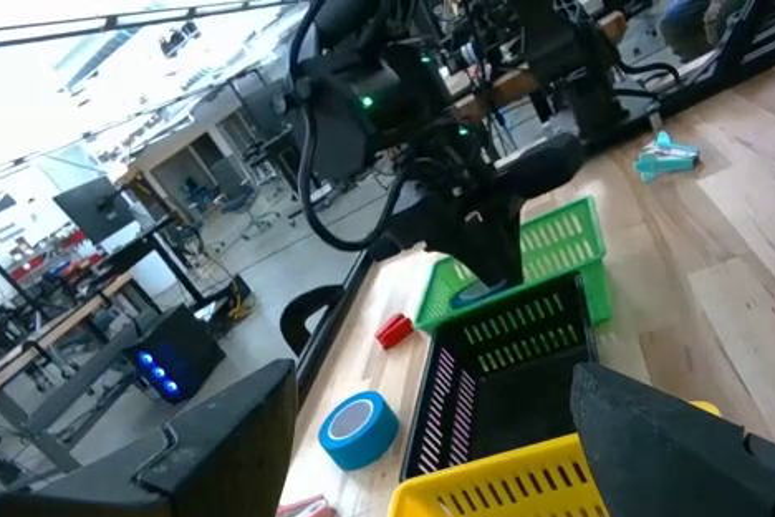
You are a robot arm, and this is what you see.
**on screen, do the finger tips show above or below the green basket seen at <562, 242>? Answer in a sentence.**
The finger tips appear below the green basket seen at <562, 242> in the picture.

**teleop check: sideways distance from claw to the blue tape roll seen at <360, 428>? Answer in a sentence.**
Laterally, the blue tape roll seen at <360, 428> lies away from the gripper tips by 3.5cm to the left.

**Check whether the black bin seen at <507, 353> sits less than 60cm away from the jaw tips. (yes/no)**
Yes

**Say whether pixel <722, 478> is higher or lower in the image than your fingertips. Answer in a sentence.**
In the image, pixel <722, 478> appears lower than the fingertips.

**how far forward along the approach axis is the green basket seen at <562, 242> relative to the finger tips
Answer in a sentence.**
Looking down the gripper's axis, the fingertips are behind the green basket seen at <562, 242> by 35.6cm.

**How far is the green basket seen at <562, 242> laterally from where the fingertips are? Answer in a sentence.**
The lateral move that lines the hand up with the green basket seen at <562, 242> is 13.5cm to the right.

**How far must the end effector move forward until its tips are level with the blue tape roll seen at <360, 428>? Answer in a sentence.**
The along-axis distance from the fingertips to the blue tape roll seen at <360, 428> works out to 25.4cm.

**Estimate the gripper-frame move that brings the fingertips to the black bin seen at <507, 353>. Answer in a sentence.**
The fingertips will meet the black bin seen at <507, 353> after a gripper-frame move of 7.5cm to the right, 11.7cm down and 26.8cm forward.

